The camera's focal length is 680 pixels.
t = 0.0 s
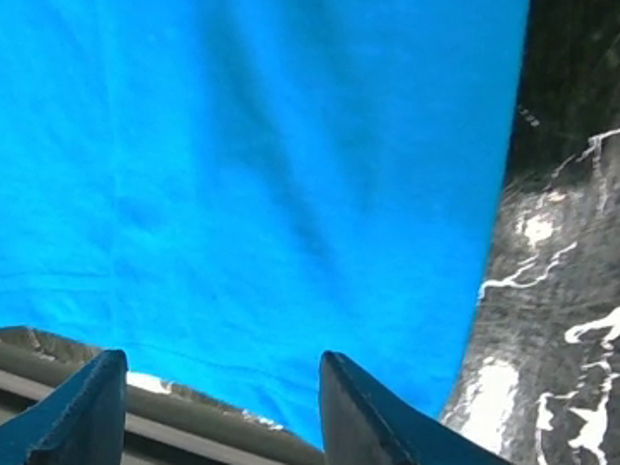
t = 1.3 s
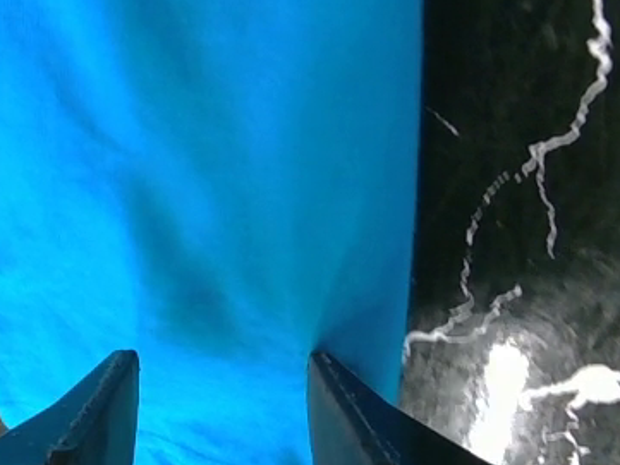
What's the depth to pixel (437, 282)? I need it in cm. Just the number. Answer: 13.3
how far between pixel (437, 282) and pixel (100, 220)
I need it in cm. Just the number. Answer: 7.0
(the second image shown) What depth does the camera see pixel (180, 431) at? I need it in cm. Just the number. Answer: 16.8
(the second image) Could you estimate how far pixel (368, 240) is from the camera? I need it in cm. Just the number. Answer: 12.6
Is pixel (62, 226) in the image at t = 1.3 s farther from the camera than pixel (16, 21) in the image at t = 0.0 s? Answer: no
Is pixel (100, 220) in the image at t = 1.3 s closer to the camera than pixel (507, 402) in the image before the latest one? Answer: yes
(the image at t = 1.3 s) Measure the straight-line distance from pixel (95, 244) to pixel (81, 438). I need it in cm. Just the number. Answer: 6.0
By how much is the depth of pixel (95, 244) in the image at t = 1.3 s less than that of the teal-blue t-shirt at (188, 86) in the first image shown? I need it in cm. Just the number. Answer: 3.5
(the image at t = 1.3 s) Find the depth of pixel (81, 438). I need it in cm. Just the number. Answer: 9.1
